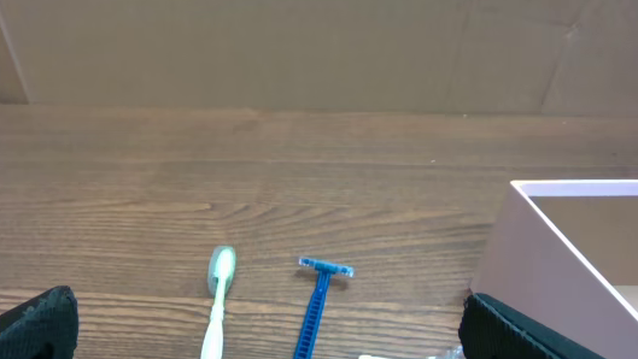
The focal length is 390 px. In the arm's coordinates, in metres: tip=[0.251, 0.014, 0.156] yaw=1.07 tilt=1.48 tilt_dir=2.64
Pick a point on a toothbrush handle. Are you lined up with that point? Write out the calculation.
Toothbrush handle: at (214, 336)
Spot straight below the gripper: below the image
Gap right in the image: about -0.036 m
Gap up in the image: about 0.099 m
Image right, in the arm's axes = (cos(yaw), sin(yaw)) = (cos(1.07), sin(1.07)) = (0.480, 0.877)
Image up, in the arm's axes = (-sin(yaw), cos(yaw)) = (-0.877, 0.480)
Move = gap right * image right + gap up * image up = -0.036 * (0.480, 0.877) + 0.099 * (-0.877, 0.480) = (-0.104, 0.016) m
Target = tip + move = (0.251, 0.014) + (-0.104, 0.016) = (0.147, 0.030) m
Length of the move = sqrt((-0.104)^2 + 0.016^2) = 0.105 m
Lined up (within 0.02 m)? 0.105 >= 0.02, so no
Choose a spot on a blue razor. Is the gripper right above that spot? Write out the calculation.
Blue razor: at (328, 269)
Spot straight below the gripper: below the image
Gap right in the image: about 0.047 m
Gap up in the image: about 0.160 m
Image right, in the arm's axes = (cos(yaw), sin(yaw)) = (cos(1.07), sin(1.07)) = (0.480, 0.877)
Image up, in the arm's axes = (-sin(yaw), cos(yaw)) = (-0.877, 0.480)
Move = gap right * image right + gap up * image up = 0.047 * (0.480, 0.877) + 0.160 * (-0.877, 0.480) = (-0.118, 0.118) m
Target = tip + move = (0.251, 0.014) + (-0.118, 0.118) = (0.133, 0.132) m
Length of the move = sqrt((-0.118)^2 + 0.118^2) = 0.167 m
Lined up (within 0.02 m)? 0.167 >= 0.02, so no
